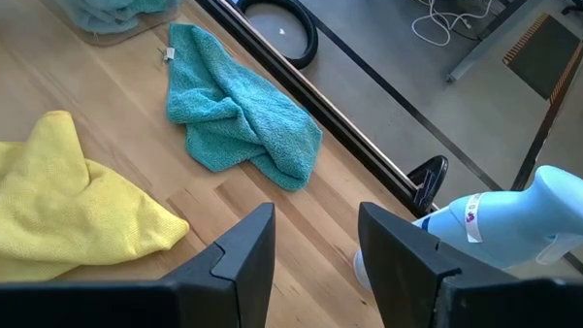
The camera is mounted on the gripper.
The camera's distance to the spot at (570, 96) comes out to 2.60 metres.
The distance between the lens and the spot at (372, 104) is 1.79 metres.
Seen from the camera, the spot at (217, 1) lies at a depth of 0.48 metres.
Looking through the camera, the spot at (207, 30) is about 0.46 metres away.
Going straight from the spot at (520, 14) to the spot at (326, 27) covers 1.52 metres.
